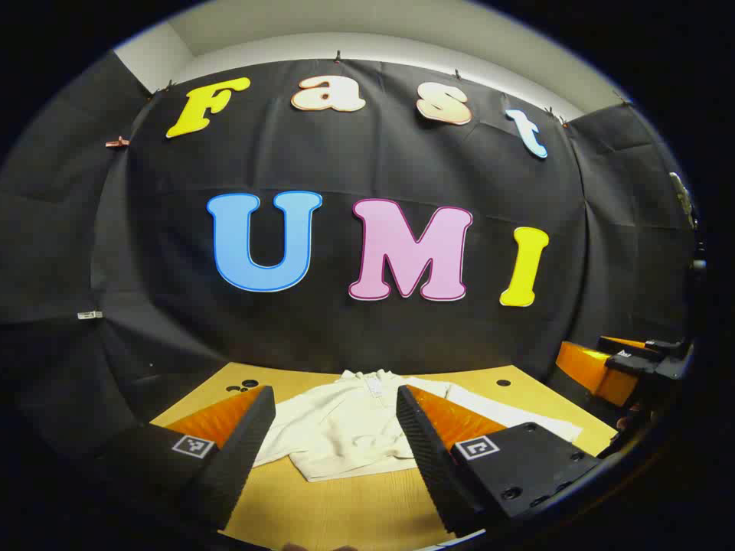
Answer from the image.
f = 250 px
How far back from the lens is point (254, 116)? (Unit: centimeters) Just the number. 57.1
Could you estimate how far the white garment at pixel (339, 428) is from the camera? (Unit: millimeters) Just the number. 455
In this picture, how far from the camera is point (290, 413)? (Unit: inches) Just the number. 20.2
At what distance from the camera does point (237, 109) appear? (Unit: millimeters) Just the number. 555
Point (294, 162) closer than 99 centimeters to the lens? Yes
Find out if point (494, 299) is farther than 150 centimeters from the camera No
